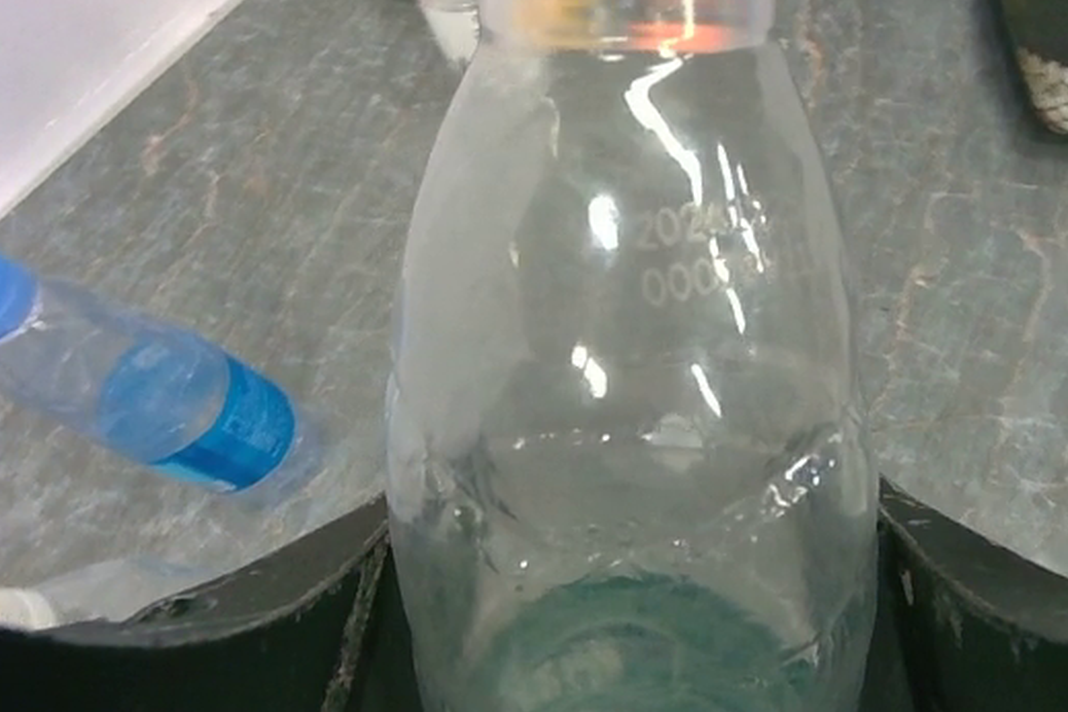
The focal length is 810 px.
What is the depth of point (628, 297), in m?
0.078
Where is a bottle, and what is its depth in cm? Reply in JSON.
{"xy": [143, 385], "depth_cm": 32.6}
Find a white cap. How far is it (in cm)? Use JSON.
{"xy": [29, 606], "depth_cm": 24.2}
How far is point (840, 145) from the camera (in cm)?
52.5
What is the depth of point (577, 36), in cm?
7.7
